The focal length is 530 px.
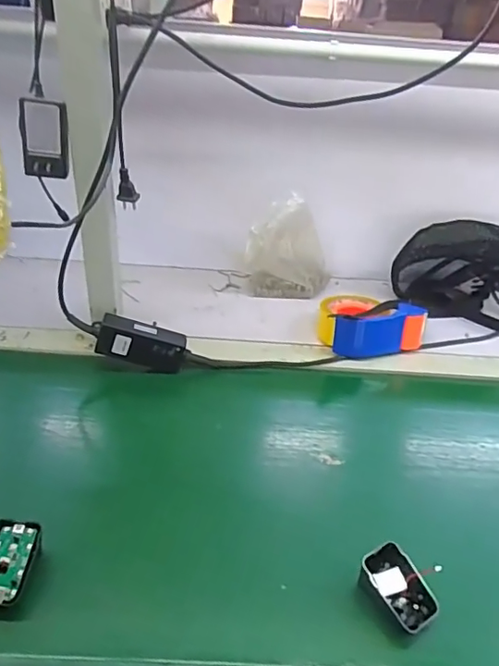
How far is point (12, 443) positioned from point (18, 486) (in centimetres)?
12.3

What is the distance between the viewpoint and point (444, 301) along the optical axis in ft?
3.072

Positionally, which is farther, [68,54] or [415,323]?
[415,323]

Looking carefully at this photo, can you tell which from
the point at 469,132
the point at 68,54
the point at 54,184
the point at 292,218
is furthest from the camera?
the point at 469,132

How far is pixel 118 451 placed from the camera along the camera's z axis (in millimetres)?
769

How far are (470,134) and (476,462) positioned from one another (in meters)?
0.674

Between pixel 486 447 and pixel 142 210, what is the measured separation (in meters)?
0.588

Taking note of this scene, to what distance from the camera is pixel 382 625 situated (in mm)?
474

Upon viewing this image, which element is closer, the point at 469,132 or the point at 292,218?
the point at 292,218

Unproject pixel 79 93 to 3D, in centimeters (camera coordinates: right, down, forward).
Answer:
(-19.1, -26.7, 58.7)

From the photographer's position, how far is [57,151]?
599 millimetres

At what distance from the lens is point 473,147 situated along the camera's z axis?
102.2cm

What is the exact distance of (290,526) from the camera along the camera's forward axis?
0.854 m

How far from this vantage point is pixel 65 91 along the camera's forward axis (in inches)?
22.87

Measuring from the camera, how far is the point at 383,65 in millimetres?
807

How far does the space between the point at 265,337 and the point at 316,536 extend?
332 millimetres

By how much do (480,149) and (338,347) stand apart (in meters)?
0.555

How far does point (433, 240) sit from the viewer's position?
893 millimetres

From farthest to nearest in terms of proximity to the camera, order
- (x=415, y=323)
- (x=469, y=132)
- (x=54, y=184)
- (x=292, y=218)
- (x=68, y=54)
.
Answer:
(x=469, y=132) → (x=292, y=218) → (x=415, y=323) → (x=54, y=184) → (x=68, y=54)

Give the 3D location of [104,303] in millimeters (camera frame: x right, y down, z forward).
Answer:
(-197, -40, 714)

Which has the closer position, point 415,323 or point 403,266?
point 415,323

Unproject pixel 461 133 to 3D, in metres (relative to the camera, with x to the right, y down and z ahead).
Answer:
(0.408, -0.383, 1.009)

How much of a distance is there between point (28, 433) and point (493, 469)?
1.001 metres
